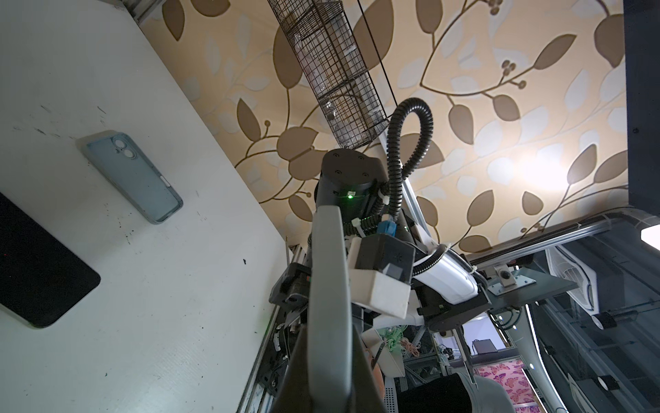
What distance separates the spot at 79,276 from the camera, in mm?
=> 283 mm
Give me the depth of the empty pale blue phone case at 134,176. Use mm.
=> 390 mm
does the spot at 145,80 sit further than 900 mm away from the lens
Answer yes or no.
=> No
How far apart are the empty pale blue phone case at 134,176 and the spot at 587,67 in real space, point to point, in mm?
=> 961 mm
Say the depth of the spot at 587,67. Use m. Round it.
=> 0.52 m
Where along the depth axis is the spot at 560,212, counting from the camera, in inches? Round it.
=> 26 in
